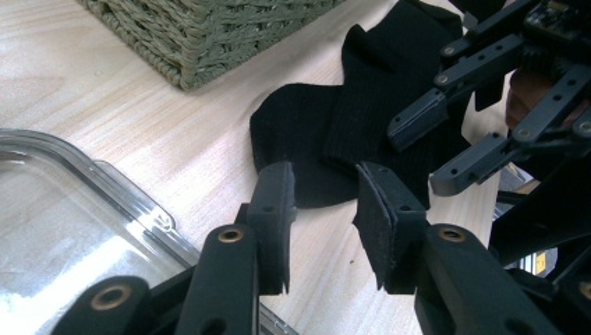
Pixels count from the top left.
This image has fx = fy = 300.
Camera distance of the spot at (88, 130)? -> 13.1 centimeters
Now determine: the spot at (566, 16) or the spot at (121, 254), which is farther from the camera? -> The spot at (566, 16)
I'd like to know which is nearer the camera: the spot at (534, 28) or the spot at (466, 119). -> The spot at (534, 28)
For this image, determine the depth of the spot at (34, 27). -> 14.3 centimeters
Quick one: depth of the spot at (84, 16)? -> 15.7 centimeters
